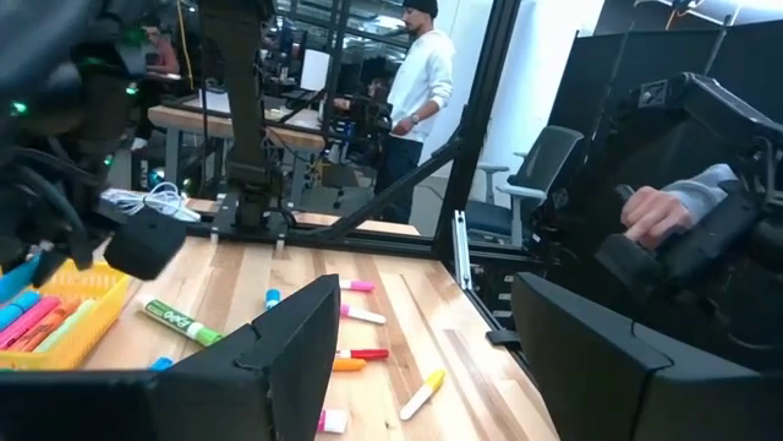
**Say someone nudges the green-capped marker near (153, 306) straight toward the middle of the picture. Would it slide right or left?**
right

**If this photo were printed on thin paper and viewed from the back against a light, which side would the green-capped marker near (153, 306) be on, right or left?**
right

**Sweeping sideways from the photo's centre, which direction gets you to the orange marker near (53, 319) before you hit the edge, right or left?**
left

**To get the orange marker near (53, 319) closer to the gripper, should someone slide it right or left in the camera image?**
right

